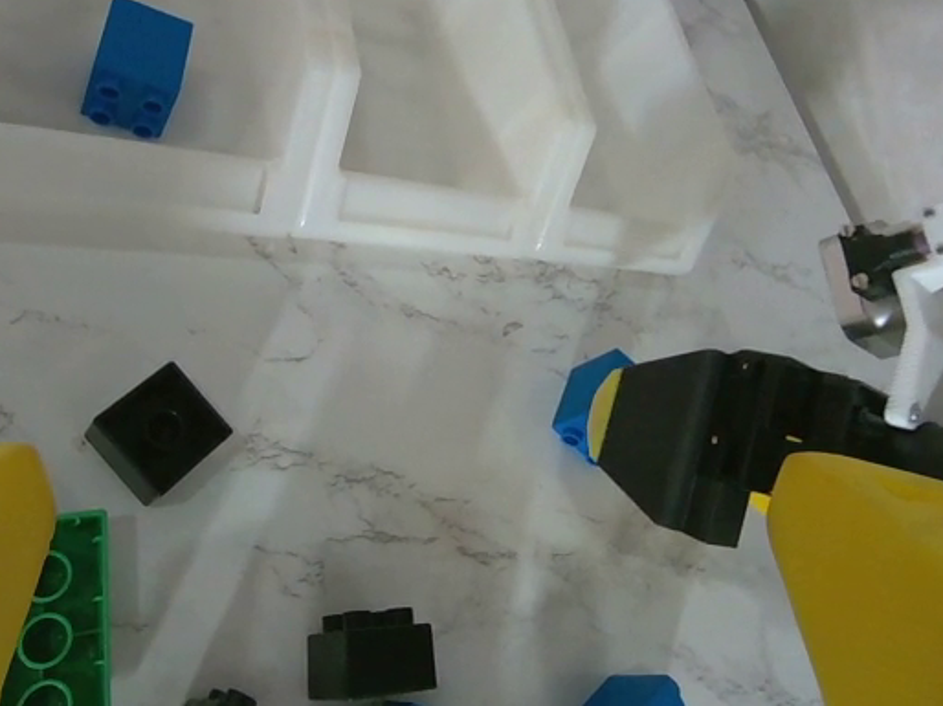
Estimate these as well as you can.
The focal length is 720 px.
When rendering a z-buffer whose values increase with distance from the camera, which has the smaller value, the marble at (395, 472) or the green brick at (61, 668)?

The green brick

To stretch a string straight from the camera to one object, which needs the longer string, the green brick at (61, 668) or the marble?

The marble

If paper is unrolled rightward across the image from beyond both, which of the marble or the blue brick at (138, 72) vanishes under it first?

The blue brick

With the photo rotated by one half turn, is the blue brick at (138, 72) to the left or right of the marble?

Right

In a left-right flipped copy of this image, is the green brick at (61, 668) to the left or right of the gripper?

Right

